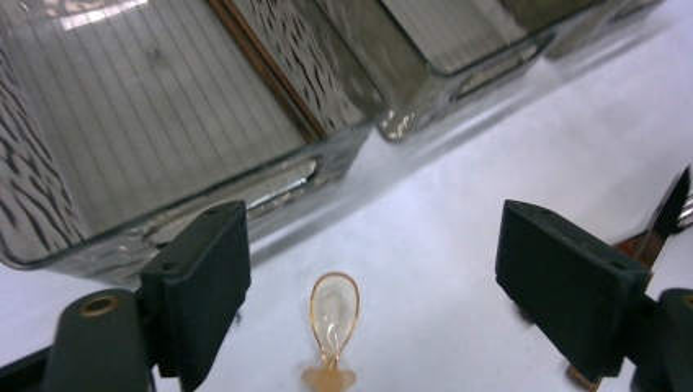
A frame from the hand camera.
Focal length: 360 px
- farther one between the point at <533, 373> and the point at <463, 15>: point at <463, 15>
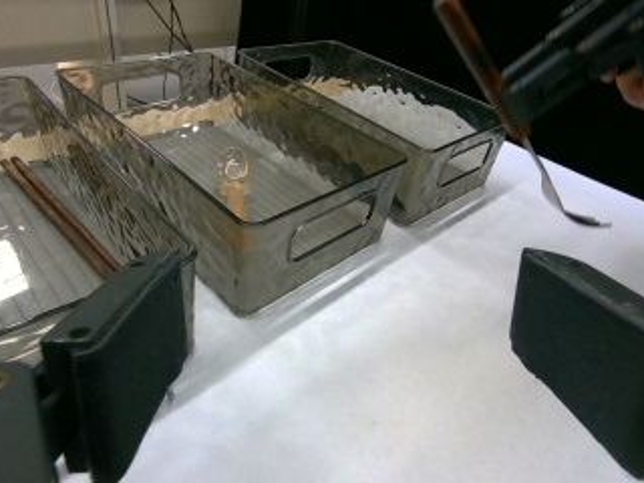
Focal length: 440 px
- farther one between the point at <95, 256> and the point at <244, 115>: point at <244, 115>
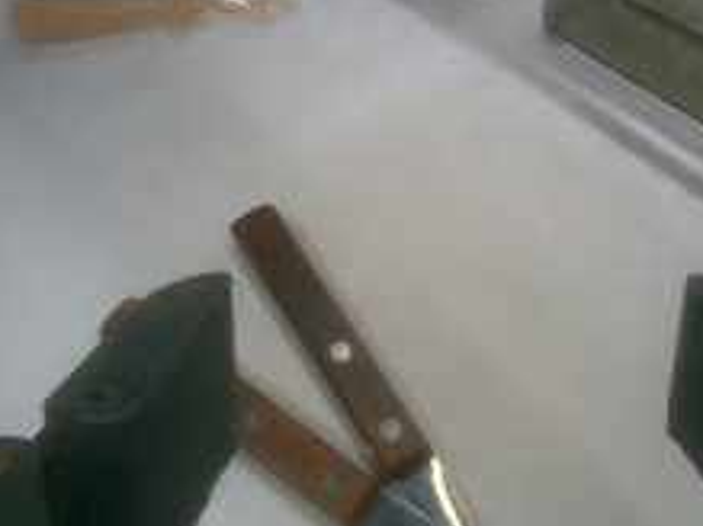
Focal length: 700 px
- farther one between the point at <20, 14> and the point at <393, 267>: point at <20, 14>
